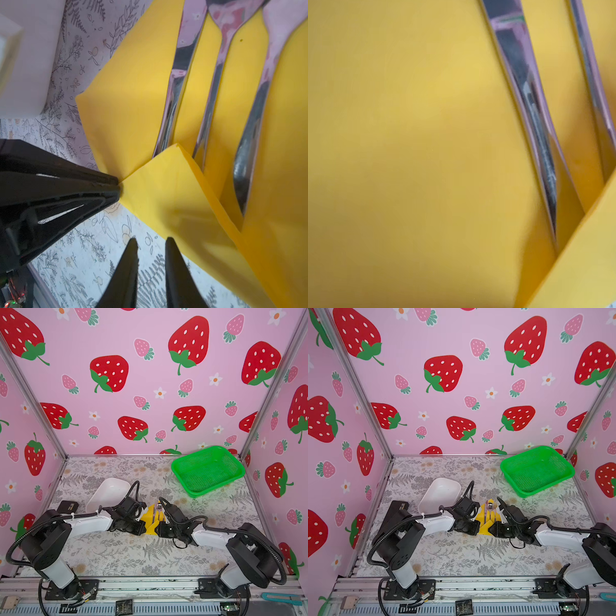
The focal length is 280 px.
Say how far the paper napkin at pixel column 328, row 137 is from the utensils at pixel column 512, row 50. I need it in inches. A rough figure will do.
2 inches.
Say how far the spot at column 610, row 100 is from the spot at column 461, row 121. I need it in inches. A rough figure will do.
2 inches.
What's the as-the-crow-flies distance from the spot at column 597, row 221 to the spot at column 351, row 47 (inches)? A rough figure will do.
3 inches.
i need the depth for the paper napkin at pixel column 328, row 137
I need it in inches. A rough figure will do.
3 inches.
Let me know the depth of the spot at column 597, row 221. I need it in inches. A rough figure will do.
3 inches.
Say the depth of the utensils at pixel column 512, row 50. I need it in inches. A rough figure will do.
3 inches.
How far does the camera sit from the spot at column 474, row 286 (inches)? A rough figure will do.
4 inches.
